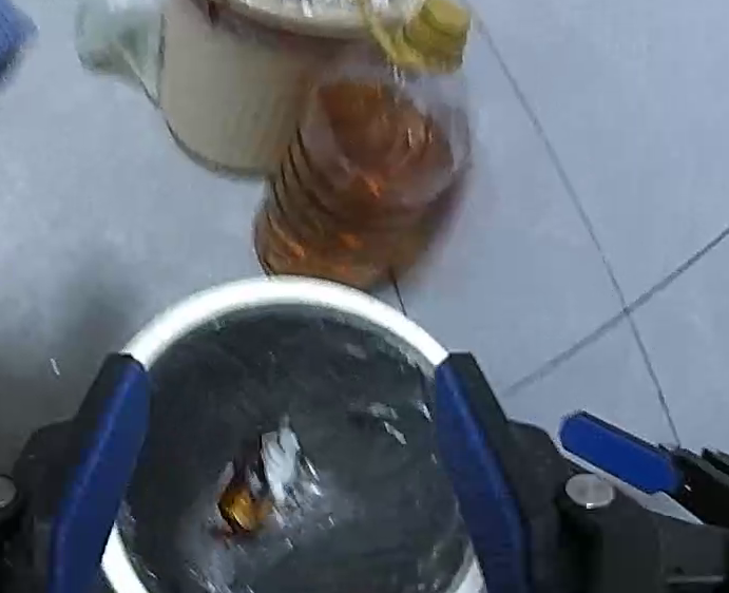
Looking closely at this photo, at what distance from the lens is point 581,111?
46.1cm

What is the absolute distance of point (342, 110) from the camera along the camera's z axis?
1.756 ft

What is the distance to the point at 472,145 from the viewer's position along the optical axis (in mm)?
595

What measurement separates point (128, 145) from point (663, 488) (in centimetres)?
67.1

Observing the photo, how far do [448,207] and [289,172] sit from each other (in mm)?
165

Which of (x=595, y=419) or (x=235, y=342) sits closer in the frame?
(x=595, y=419)

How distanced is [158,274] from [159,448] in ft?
0.881

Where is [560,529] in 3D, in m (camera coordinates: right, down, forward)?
(0.026, 0.031, 0.079)

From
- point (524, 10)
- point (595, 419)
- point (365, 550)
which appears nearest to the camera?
point (595, 419)

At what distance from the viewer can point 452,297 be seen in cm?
65.3

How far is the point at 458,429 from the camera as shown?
10.5 centimetres

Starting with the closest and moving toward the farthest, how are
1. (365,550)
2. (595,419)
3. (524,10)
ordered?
(595,419)
(365,550)
(524,10)

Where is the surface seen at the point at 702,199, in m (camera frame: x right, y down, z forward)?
(0.220, -0.054, 0.376)

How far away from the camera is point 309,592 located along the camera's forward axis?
452 millimetres

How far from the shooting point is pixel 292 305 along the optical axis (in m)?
0.393

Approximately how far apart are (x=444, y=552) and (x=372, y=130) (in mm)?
352

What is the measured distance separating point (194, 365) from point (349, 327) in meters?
0.100

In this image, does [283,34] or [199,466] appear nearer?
[199,466]

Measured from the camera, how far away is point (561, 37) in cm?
46.5

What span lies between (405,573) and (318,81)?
40.0 cm

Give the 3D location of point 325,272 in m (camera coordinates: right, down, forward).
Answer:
(-0.039, -0.024, 0.652)

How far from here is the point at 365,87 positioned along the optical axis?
1.838 ft

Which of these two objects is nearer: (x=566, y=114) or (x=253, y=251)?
(x=566, y=114)
